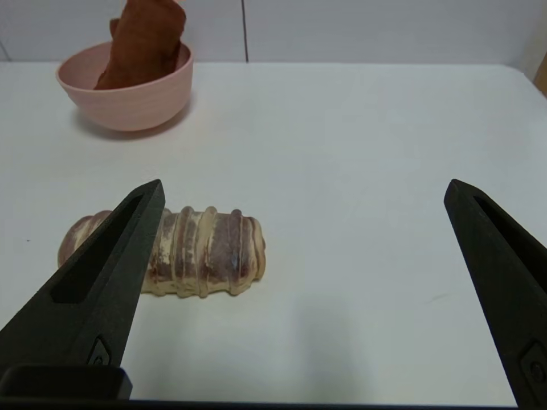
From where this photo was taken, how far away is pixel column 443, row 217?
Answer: Around 12.8in.
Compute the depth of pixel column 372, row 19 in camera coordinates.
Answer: Around 20.7in.
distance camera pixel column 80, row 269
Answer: Around 3.4in.
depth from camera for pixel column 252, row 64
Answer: Around 22.7in.
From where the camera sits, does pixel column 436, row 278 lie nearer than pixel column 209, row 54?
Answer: Yep.
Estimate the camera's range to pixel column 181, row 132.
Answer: Around 17.3in.
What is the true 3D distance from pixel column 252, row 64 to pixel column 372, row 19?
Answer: Around 7.4in.
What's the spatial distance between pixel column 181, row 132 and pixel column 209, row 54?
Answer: Around 8.3in.
